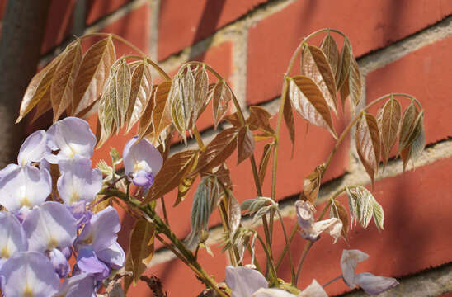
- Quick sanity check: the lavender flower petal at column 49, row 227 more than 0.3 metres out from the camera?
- yes
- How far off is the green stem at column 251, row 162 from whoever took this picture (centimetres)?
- Close to 51 centimetres.
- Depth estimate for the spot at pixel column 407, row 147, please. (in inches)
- It's 20 inches away.
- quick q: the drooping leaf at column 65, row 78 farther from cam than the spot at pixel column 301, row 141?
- no
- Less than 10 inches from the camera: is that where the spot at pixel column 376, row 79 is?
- no
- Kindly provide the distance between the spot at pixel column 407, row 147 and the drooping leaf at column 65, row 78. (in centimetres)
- Close to 17 centimetres.
